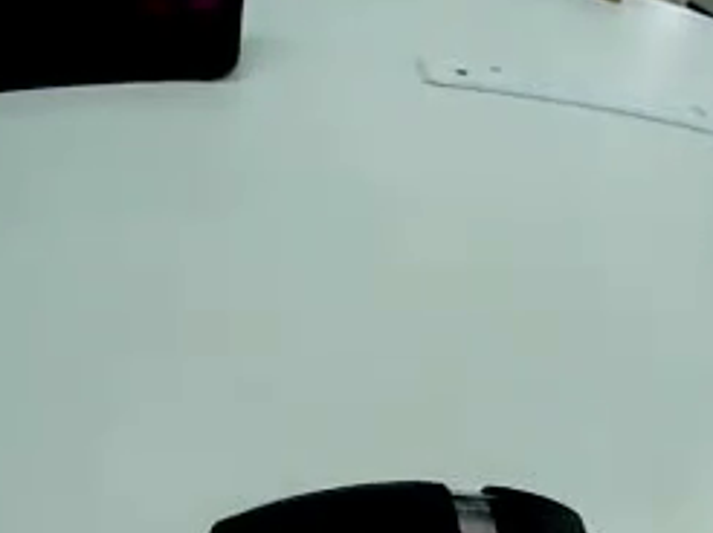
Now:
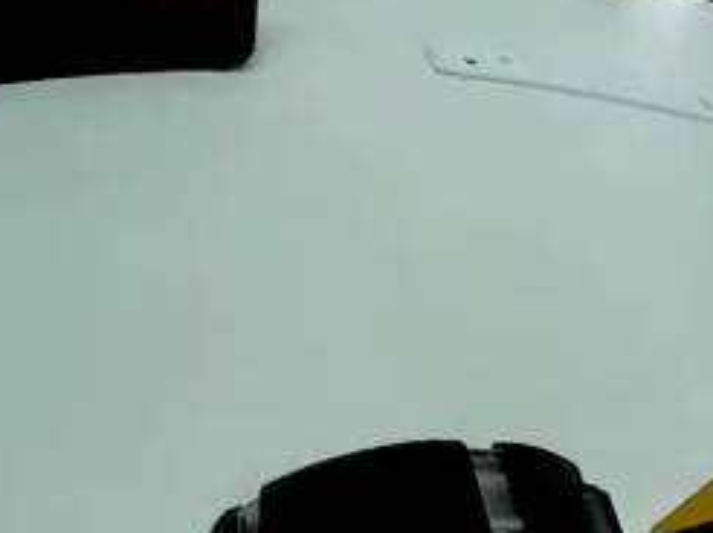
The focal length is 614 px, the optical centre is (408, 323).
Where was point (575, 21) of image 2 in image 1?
[569, 34]
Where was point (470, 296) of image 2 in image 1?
[460, 315]
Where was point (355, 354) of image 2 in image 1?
[336, 377]
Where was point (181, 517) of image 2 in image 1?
out of view
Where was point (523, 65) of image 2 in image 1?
[516, 77]
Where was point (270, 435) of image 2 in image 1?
[258, 461]
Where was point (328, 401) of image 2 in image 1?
[307, 427]
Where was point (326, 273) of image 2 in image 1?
[307, 291]
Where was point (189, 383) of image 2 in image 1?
[160, 407]
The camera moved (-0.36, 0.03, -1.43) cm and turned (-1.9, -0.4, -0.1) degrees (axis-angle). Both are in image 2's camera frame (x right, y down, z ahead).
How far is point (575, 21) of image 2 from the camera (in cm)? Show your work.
Same point in image 1: (569, 34)
Lens distortion: too large to triangulate
Estimated depth ≈ 61.9 cm
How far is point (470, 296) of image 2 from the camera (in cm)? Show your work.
Same point in image 1: (460, 315)
Lens distortion: small
Without the rotation = (460, 315) rotated by (1.9, 0.4, 0.1) degrees = (464, 295)
Parallax in x = 464 - 470 = -6 px, too small to triangulate
Estimated depth ≈ 26.4 cm
